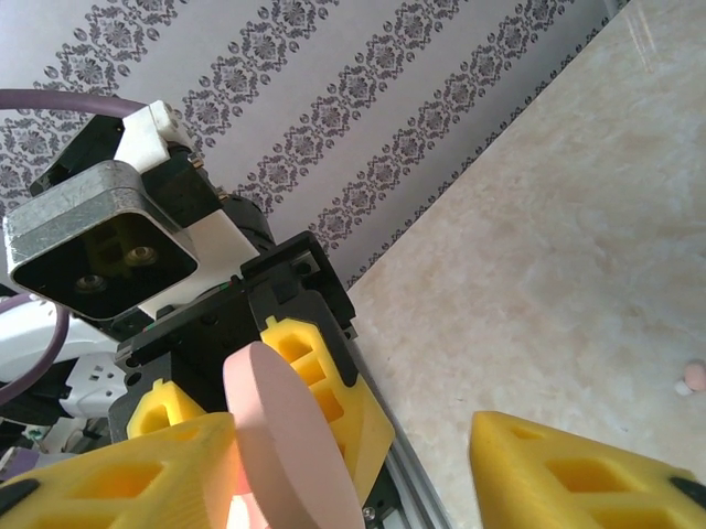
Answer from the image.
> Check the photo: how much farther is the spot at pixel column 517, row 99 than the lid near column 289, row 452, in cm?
about 66.5 centimeters
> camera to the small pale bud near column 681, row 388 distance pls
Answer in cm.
about 34.9 centimeters
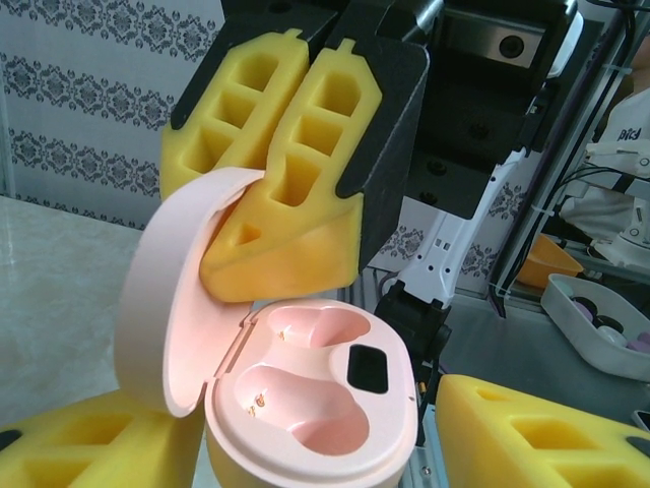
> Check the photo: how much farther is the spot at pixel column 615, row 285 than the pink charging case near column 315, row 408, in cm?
about 110.2 centimeters
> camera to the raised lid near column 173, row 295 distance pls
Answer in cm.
about 5.4 centimeters
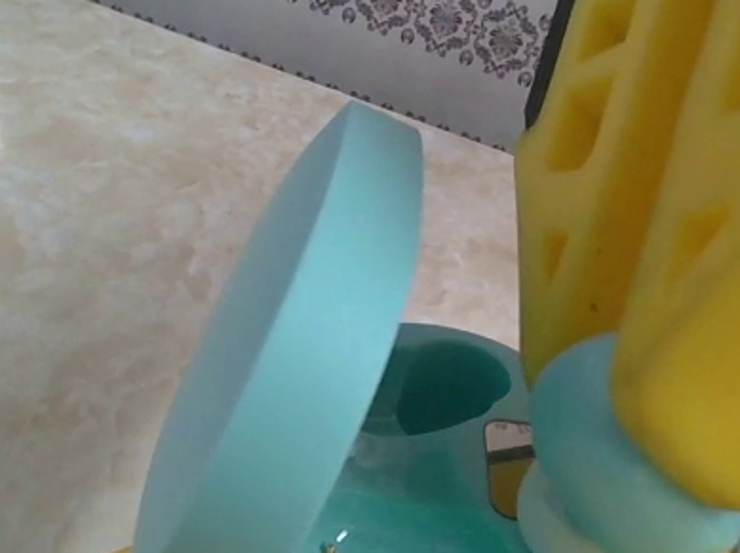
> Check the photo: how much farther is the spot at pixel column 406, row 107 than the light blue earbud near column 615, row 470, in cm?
about 69.6 centimeters
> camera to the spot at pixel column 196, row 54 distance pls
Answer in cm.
about 67.2 centimeters
